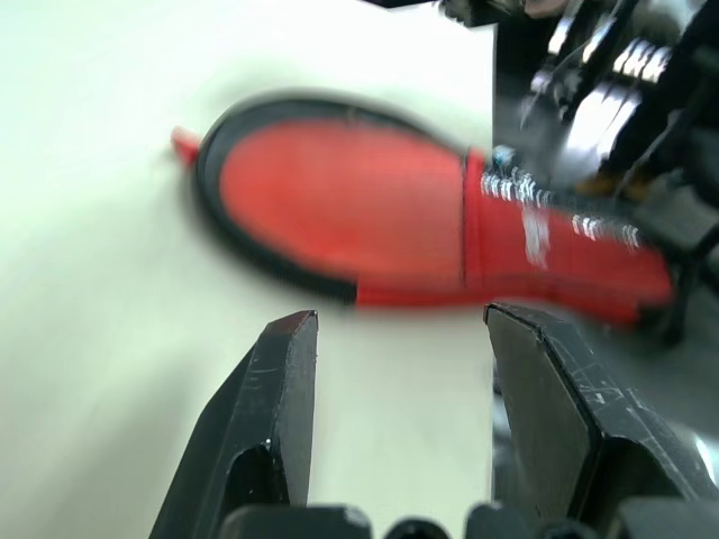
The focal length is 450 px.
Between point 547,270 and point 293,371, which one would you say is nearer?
point 293,371

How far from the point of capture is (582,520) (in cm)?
6.5

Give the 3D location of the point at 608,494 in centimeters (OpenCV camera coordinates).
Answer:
(3.6, 3.2, 6.3)

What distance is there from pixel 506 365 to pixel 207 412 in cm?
5.9

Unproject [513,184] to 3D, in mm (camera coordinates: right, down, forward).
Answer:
(92, -52, 262)

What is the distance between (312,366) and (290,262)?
0.319 ft

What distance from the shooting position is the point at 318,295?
0.192 metres

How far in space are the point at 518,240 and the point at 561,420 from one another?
0.175 metres

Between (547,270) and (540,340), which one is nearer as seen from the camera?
(540,340)

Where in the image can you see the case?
(361, 218)

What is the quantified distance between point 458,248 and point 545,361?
0.495 ft

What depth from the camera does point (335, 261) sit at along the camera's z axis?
7.76 inches

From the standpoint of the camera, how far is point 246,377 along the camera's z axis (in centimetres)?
7.1

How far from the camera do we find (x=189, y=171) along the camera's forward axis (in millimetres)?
217

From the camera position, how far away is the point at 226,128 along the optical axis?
0.775 feet

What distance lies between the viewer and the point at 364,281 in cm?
19.2

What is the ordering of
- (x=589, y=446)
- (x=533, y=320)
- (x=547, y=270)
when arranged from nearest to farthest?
(x=589, y=446) → (x=533, y=320) → (x=547, y=270)

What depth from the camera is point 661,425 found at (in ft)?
0.201
